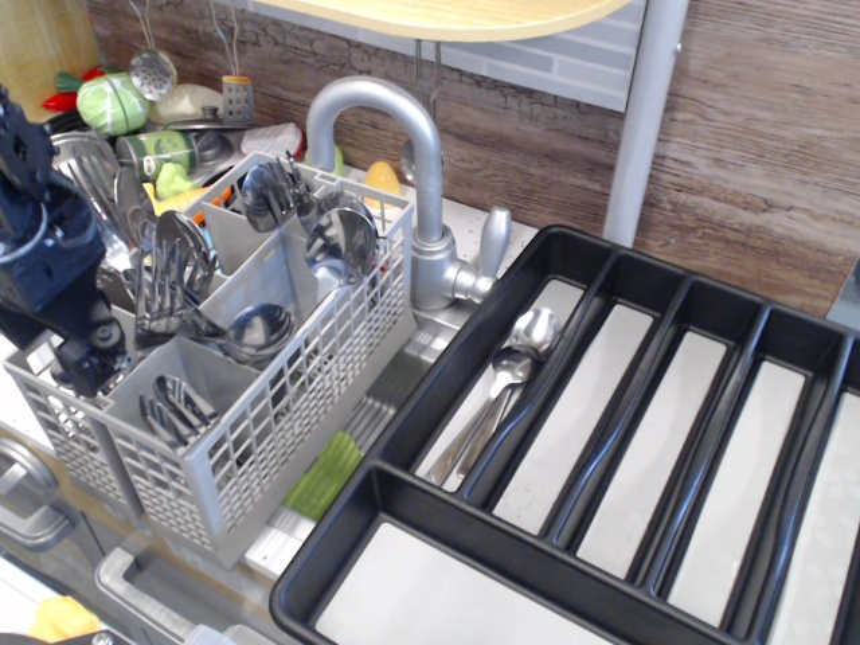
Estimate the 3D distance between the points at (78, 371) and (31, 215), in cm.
7.9
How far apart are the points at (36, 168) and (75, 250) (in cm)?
5.2
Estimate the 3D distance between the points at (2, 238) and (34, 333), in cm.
11.4
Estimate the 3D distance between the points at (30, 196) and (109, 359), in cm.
8.7
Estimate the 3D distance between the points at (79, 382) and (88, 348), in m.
0.028
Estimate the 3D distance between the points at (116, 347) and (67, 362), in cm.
2.5
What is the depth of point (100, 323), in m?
0.365
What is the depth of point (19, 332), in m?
0.418
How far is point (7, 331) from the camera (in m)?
0.410
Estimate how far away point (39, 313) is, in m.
0.365
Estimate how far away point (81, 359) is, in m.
0.374
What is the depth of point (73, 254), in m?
0.367
